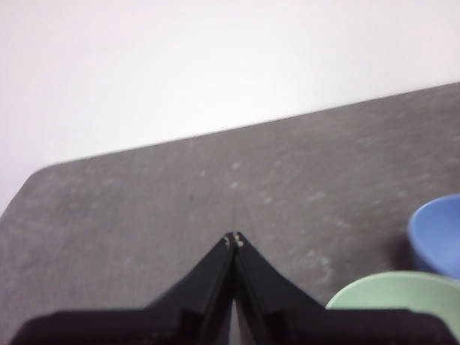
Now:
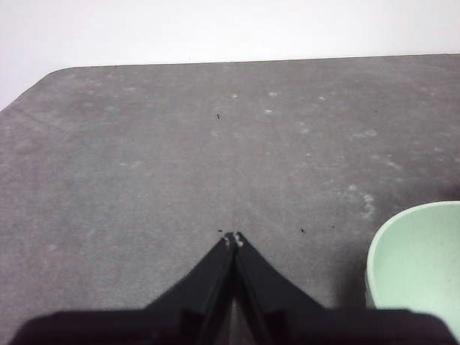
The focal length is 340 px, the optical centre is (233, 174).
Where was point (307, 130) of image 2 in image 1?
[269, 199]
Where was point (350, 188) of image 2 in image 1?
[310, 253]
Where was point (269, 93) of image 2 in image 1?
[233, 165]
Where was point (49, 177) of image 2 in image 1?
[54, 289]
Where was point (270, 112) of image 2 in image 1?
[236, 185]
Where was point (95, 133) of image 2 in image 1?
[85, 235]
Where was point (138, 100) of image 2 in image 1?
[118, 192]
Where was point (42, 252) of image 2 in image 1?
out of view
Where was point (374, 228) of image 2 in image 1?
[333, 290]
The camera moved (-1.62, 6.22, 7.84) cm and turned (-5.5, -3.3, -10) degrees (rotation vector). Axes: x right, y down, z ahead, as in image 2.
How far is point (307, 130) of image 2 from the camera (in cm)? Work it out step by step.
Same point in image 1: (269, 199)
Lens distortion: small
With the camera's turn undone = (269, 199) rotated by (5.5, 3.3, 10) degrees = (287, 174)
Disparity in y = 174 - 130 = 44 px
Pixels from centre = 174 - 174 = 0 px
Depth = (focal length * move down - pixels from centre * move ahead) / disparity = (340 * 6.22 - 0 * 7.84) / 44 = (2114.8 - 0) / 44 = 2114.8 / 44 = 48.1 cm
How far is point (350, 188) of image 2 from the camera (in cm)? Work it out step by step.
Same point in image 1: (310, 253)
Lens distortion: small
With the camera's turn undone = (310, 253) rotated by (5.5, 3.3, 10) degrees = (317, 234)
Disparity in y = 234 - 188 = 46 px
Pixels from centre = 234 - 174 = 60 px
Depth = (focal length * move down - pixels from centre * move ahead) / disparity = (340 * 6.22 - 60 * 7.84) / 46 = (2114.8 - 470.4) / 46 = 1644.4 / 46 = 35.7 cm
